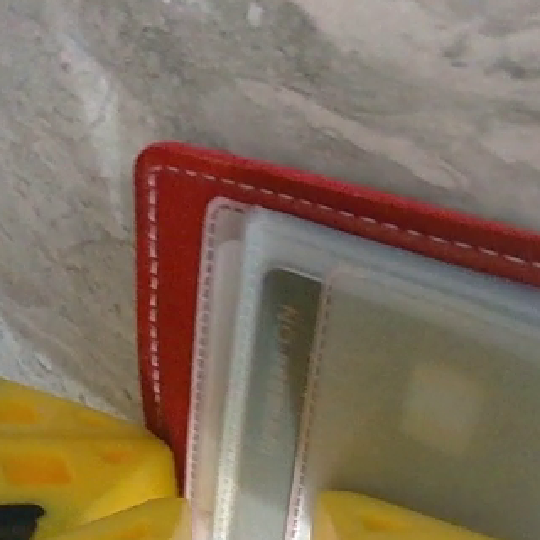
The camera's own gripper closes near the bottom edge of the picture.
Before approaching the silver credit card located at (284,427), the arm must first move 0 centimeters to the right and 1 centimeter up.
The estimated depth of the silver credit card located at (284,427) from the camera is 9 centimeters.
